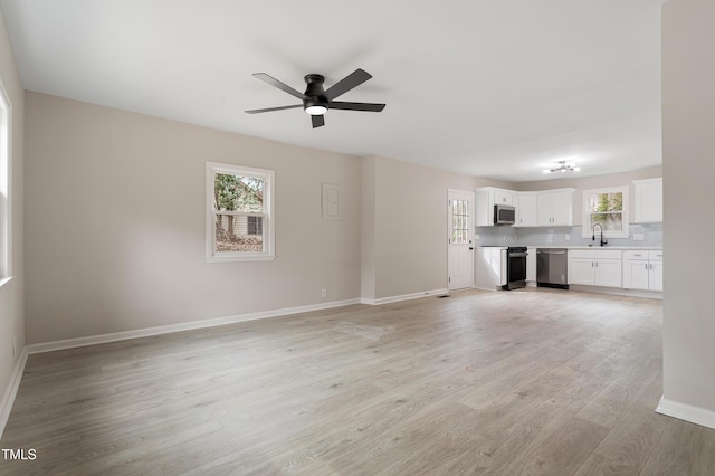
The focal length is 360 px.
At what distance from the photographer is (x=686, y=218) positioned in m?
2.19

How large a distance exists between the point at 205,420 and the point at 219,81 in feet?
9.26

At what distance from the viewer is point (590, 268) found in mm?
7598

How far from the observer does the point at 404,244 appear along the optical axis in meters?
6.67

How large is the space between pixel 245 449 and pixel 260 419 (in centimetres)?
33

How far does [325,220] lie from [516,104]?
10.5 feet

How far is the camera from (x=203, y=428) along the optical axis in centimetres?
214

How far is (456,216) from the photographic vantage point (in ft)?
25.8

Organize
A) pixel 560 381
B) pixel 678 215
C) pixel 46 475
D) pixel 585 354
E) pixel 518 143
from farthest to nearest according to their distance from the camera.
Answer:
1. pixel 518 143
2. pixel 585 354
3. pixel 560 381
4. pixel 678 215
5. pixel 46 475

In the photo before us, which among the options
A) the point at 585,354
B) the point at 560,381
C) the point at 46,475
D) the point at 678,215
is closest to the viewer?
the point at 46,475

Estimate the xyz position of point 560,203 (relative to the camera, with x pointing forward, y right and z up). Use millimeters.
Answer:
(8430, 4745, 797)

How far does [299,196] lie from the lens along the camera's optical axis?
5.56m

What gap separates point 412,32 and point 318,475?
9.06ft

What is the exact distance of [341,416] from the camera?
229cm

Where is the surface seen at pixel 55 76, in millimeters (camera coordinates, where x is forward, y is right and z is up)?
(3254, -2730, 1458)

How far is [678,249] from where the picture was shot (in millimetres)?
2215

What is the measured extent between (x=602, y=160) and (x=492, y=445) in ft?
21.1

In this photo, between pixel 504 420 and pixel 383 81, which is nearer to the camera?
pixel 504 420

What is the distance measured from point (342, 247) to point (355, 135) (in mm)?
1913

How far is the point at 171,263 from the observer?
435 cm

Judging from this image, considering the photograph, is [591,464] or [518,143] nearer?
[591,464]

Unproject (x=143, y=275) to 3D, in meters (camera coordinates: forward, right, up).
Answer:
(4.15, -2.47, -0.43)
